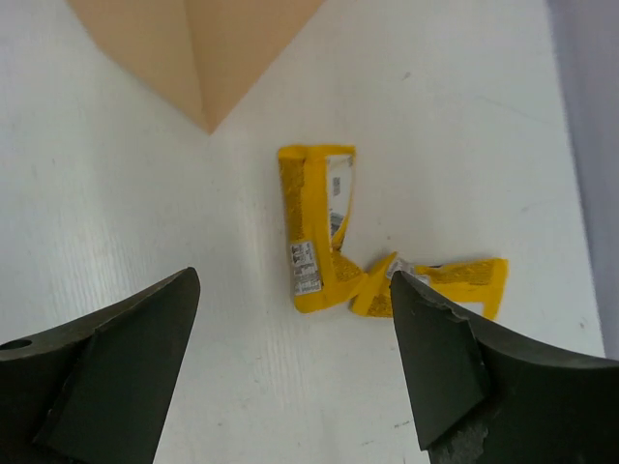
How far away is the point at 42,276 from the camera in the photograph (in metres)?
0.285

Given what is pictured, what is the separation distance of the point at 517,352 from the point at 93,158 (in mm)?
319

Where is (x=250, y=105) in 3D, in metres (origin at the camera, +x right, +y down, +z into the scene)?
(-0.051, -0.113, 0.323)

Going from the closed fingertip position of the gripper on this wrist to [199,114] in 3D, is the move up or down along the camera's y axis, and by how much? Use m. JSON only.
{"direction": "up", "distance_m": 0.104}

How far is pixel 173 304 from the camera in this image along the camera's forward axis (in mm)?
122

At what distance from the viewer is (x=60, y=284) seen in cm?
28.8

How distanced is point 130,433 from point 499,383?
86 mm

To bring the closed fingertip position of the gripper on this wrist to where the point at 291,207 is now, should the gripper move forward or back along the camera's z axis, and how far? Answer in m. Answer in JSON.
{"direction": "forward", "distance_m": 0.159}

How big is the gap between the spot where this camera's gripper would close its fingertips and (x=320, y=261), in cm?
15.5

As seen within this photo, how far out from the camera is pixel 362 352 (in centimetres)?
33.5

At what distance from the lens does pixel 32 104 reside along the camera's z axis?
289 mm

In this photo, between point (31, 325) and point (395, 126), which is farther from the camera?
point (395, 126)

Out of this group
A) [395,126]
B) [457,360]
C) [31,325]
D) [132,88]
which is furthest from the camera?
[395,126]

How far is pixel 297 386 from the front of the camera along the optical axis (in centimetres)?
32.2

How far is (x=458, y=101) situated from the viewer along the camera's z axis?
36.6 centimetres

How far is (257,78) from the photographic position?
1.056 ft

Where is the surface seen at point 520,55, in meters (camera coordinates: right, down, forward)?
(0.216, -0.187, 0.384)

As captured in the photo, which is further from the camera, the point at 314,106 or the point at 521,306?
the point at 521,306

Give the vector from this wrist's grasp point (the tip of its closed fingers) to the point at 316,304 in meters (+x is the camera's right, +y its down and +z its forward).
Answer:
(0.012, 0.038, 0.161)

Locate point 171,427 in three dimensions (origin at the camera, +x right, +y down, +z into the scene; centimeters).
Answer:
(-11.0, 15.2, 30.0)

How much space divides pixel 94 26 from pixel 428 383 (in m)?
0.290

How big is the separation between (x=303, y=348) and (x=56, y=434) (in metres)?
0.265

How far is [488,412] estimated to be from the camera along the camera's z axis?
2.75 inches

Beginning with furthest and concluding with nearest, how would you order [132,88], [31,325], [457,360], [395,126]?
[395,126] > [132,88] > [31,325] > [457,360]

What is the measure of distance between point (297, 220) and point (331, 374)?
13.8 cm
